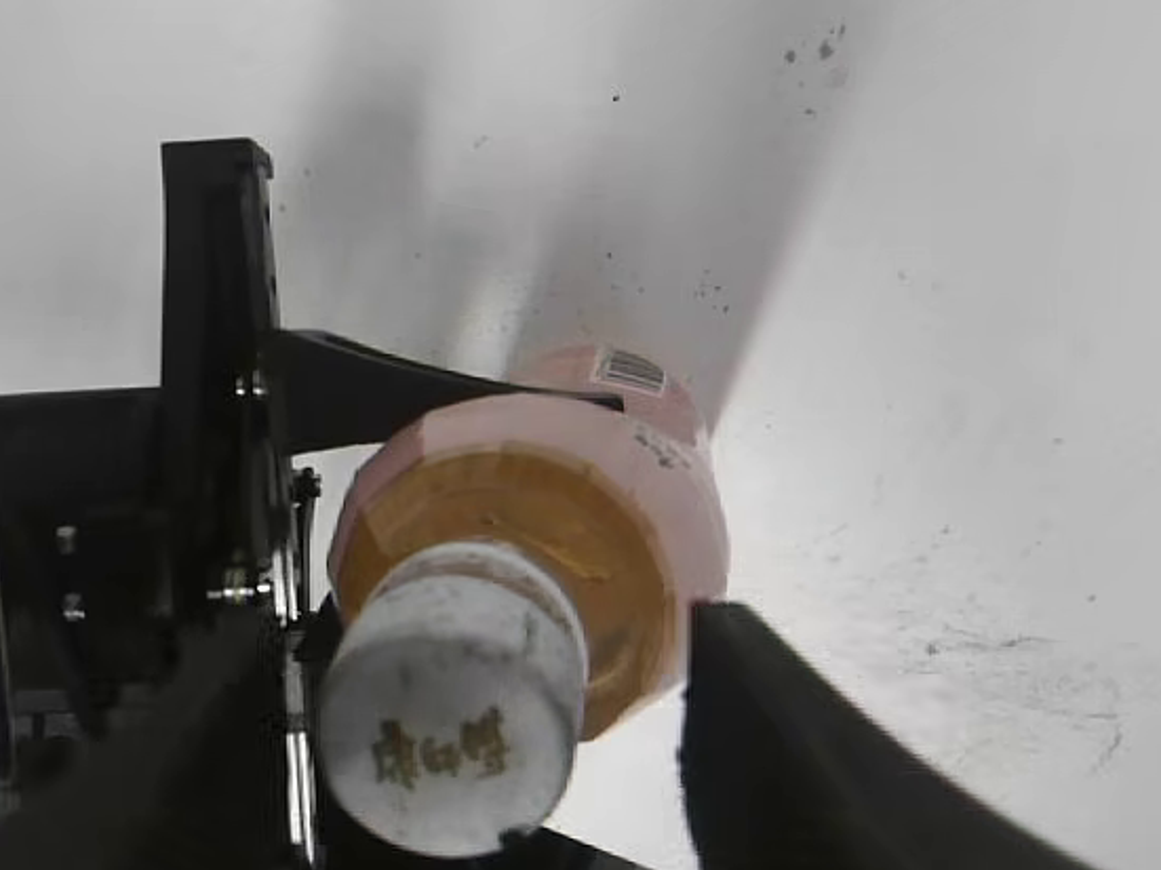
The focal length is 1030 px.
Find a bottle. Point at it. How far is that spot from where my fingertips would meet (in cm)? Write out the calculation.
Where the fingertips would meet: pixel (488, 682), depth ≈ 12.1 cm
Bottle: pixel (551, 517), depth ≈ 14.5 cm
Ahead = object depth - fingertip depth = 14.5 - 12.1 = 2.4 cm
Right of the fingertips ≈ 0.9 cm
Down from the fingertips ≈ -1.8 cm
Straight-line distance = √(ahead² + right² + down²) = √(2.4² + 0.9² + (-1.8)²) = 3.1 cm
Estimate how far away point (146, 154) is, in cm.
33.2
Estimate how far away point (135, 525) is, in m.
0.180
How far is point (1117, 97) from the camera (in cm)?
27.8
